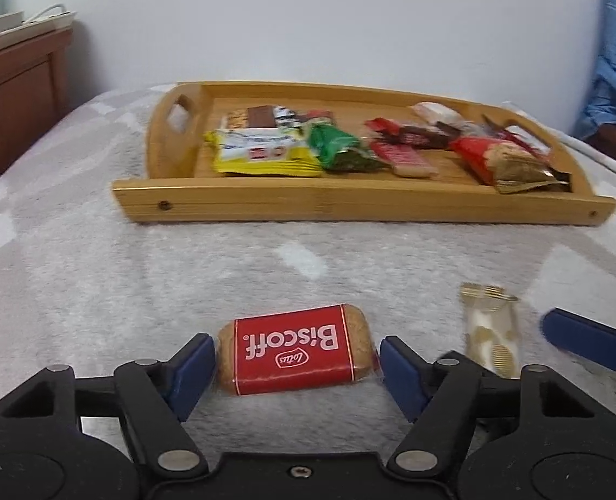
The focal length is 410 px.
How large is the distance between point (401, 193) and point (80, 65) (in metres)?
0.61

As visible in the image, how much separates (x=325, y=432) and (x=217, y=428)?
0.04 m

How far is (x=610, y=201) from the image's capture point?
0.886 ft

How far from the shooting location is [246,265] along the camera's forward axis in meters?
0.21

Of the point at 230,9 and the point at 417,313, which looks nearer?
the point at 417,313

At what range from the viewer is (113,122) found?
39.1 cm

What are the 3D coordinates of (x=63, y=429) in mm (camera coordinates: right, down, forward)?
(-46, 34, 61)

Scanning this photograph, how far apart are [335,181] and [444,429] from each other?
7.14 inches

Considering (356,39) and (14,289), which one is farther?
(356,39)

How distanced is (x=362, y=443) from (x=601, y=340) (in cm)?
12.7

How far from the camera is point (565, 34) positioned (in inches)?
23.03

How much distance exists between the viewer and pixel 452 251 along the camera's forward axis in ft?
0.78

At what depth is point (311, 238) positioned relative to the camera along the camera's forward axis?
234mm

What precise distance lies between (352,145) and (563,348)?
18.5cm

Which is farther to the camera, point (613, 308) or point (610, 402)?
point (613, 308)

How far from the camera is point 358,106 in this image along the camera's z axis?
43.1cm

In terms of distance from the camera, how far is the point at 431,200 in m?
0.24

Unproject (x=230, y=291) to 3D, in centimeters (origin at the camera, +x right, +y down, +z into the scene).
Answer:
(-3.8, 2.0, 19.7)

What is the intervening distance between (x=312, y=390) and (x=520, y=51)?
734 mm

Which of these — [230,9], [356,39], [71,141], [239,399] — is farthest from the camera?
[356,39]

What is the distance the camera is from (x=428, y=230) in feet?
0.83

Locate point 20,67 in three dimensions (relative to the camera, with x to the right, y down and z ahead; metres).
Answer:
(-0.344, -0.219, 0.361)

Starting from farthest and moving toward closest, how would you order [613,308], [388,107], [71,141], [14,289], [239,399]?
[388,107] > [71,141] > [613,308] > [14,289] > [239,399]
